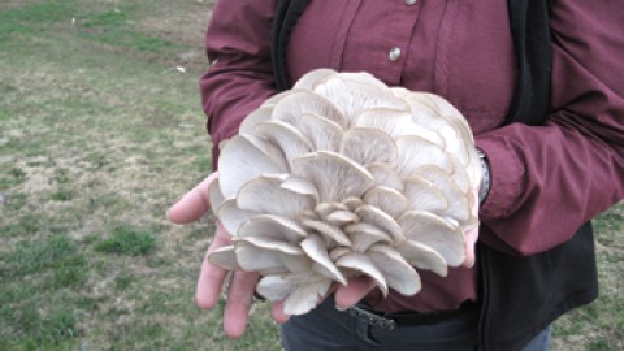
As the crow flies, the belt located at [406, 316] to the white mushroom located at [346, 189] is 42.3 cm.
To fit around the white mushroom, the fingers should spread 26.7 cm.
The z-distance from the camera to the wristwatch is 113.2 cm.
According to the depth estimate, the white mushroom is 101.9 cm from the camera.
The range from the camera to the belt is 139.1 cm.
